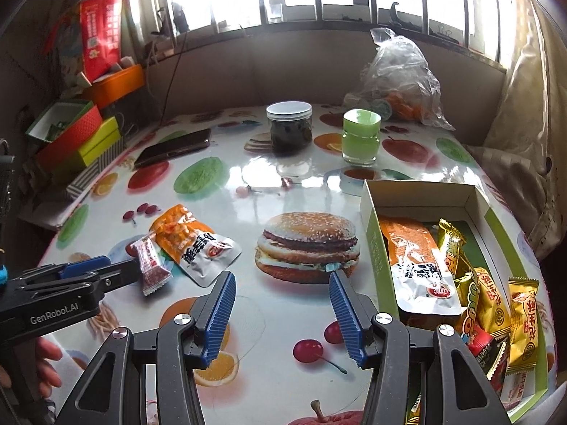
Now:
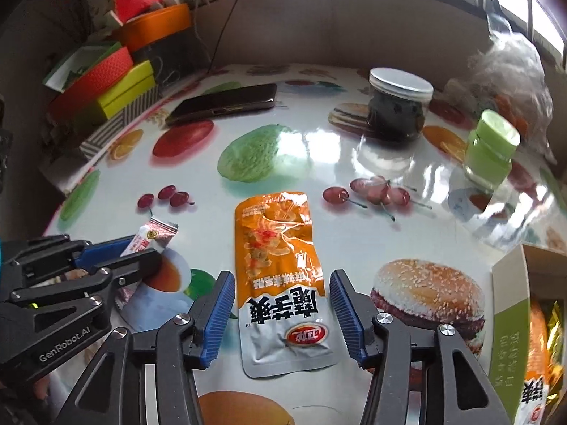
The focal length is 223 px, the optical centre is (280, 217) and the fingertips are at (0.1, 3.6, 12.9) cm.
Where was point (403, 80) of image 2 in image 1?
[290, 108]
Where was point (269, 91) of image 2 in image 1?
[205, 135]
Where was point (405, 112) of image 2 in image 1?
[293, 130]
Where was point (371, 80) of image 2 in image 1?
[267, 114]
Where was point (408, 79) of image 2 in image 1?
[295, 106]
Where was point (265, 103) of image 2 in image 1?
[203, 143]
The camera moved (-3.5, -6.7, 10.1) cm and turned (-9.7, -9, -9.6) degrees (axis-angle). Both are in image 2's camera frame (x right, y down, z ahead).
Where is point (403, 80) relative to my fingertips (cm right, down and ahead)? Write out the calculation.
Same point in image 1: (290, 108)
Lens distortion: too large to triangulate
Depth ≈ 16.9 cm
Right of the camera ≈ 12.4 cm
Down from the camera ≈ -14.0 cm
Offset = (right, down, depth) - fingertips = (12.4, -14.0, 16.9) - (0.1, 3.6, 12.9) = (12.3, -17.6, 4.0) cm
If I closed now, would that point be between the fingertips? no
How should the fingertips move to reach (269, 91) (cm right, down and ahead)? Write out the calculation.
Same point in image 1: (205, 135)
Lens distortion: too large to triangulate
Depth ≈ 27.3 cm
Right of the camera ≈ -1.6 cm
Down from the camera ≈ -17.4 cm
Offset = (right, down, depth) - fingertips = (-1.6, -17.4, 27.3) - (0.1, 3.6, 12.9) = (-1.7, -21.0, 14.4) cm
If I closed now, would that point be between the fingertips? no
